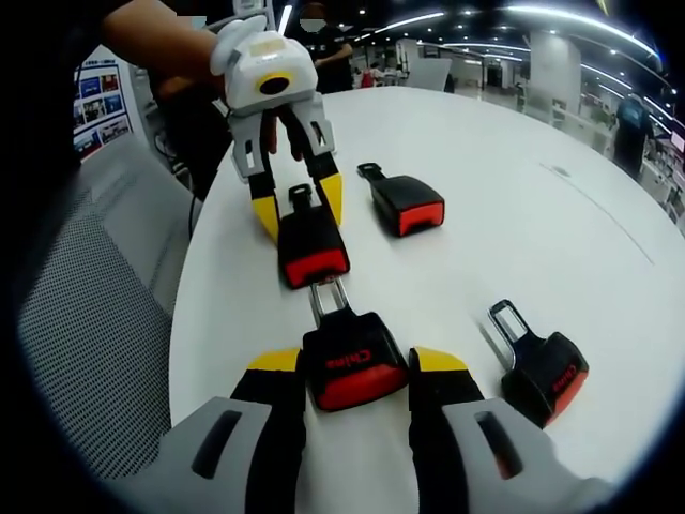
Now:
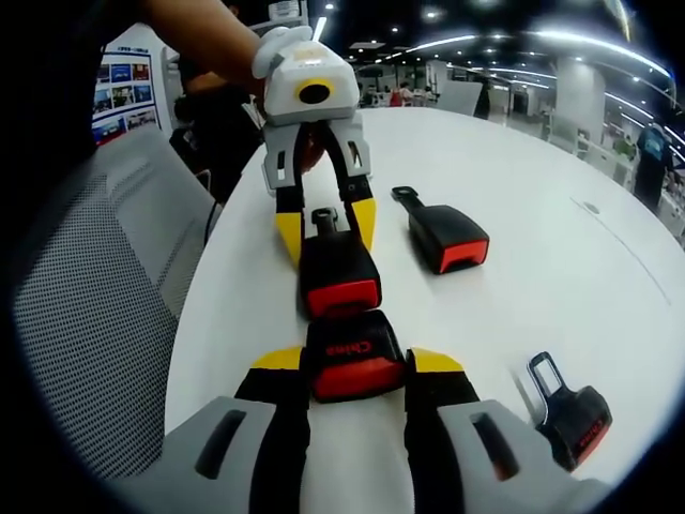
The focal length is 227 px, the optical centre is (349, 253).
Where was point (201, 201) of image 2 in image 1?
[183, 201]
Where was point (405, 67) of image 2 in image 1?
[374, 48]
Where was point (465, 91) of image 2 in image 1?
[434, 68]
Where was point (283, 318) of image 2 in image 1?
[264, 289]
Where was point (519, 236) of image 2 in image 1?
[481, 199]
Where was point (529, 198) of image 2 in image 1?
[494, 165]
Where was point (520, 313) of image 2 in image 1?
[481, 267]
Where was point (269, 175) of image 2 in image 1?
[239, 164]
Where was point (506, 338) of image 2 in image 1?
[468, 290]
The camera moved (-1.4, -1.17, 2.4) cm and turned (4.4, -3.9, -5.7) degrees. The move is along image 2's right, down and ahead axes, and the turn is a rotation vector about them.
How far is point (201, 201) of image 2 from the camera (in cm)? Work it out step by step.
Match in image 1: (183, 201)
Lens distortion: too large to triangulate
Estimated depth ≈ 28.0 cm
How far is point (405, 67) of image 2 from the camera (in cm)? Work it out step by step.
Match in image 1: (374, 48)
Lens distortion: too large to triangulate
Estimated depth ≈ 383.8 cm
